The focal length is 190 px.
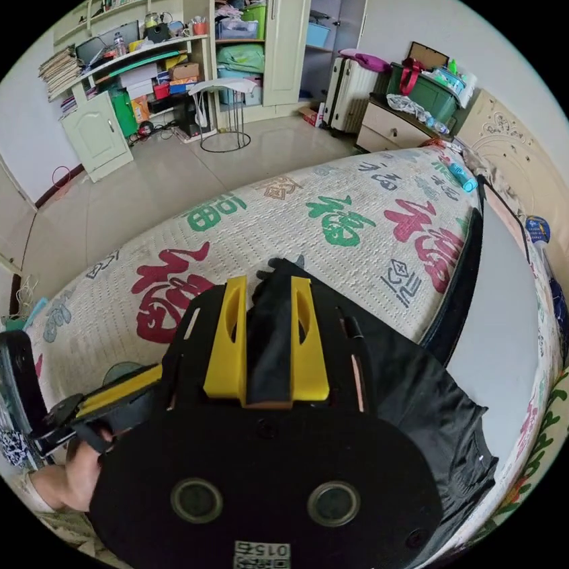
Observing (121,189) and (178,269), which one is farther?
(121,189)

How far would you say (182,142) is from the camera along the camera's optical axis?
1152 millimetres

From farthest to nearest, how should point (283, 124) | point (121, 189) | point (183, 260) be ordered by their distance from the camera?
1. point (283, 124)
2. point (121, 189)
3. point (183, 260)

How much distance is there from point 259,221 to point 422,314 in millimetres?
259

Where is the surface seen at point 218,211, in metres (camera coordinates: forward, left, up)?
(0.254, 0.095, 0.106)

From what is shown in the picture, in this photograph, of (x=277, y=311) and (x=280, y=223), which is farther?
(x=280, y=223)

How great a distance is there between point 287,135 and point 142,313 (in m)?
1.707

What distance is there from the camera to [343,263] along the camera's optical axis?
24.1 cm

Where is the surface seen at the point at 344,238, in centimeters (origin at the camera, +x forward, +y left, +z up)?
(26.2, -8.8, 6.6)

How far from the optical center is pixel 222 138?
1.200 meters

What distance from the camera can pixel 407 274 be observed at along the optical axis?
24.5 centimetres

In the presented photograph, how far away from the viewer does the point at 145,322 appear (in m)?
0.172

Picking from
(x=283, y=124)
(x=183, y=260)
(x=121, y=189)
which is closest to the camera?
(x=183, y=260)

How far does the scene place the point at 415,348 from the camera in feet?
0.621

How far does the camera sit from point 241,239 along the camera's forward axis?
0.783ft

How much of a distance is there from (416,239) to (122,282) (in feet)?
1.501

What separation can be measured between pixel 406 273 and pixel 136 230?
3.698 ft

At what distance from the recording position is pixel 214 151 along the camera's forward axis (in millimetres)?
1109

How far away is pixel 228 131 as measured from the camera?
4.151ft

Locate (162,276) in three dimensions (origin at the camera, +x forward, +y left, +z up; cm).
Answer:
(19.9, 14.7, 1.0)

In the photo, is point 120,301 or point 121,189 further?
point 121,189

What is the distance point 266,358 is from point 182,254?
0.530ft

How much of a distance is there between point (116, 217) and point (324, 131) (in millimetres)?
1829
